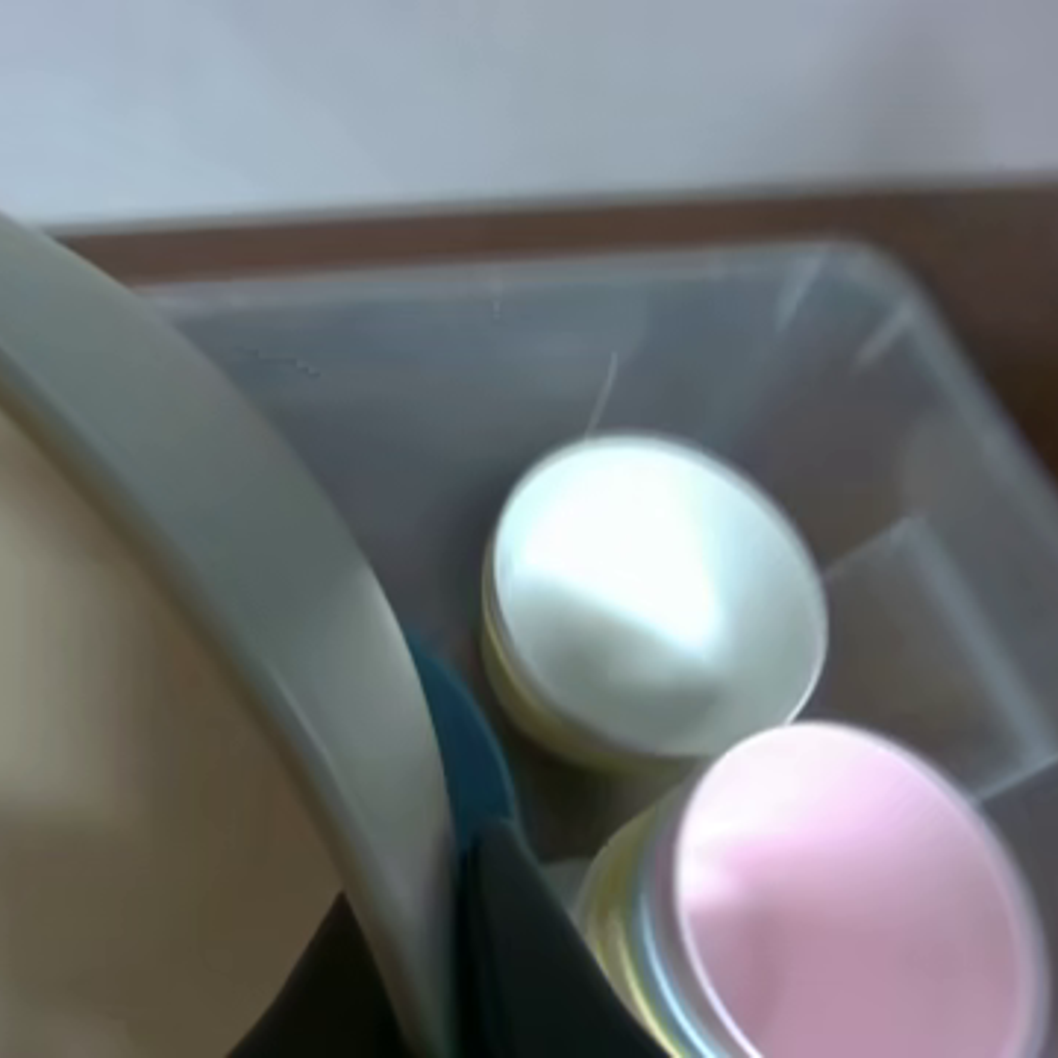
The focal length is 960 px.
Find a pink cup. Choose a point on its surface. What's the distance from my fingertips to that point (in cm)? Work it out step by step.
Where the fingertips would meet: pixel (419, 869), depth ~ 9.5 cm
Pink cup: pixel (841, 909), depth ~ 23.0 cm
Ahead = object depth - fingertip depth = 23.0 - 9.5 = 13.5 cm
Right of the fingertips ~ 10.1 cm
Down from the fingertips ~ 5.8 cm
Total distance = sqrt(ahead**2 + right**2 + down**2) = sqrt(13.5**2 + 10.1**2 + 5.8**2) = 17.8 cm
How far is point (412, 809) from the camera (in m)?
0.077
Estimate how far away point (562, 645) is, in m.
0.315
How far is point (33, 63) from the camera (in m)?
0.366
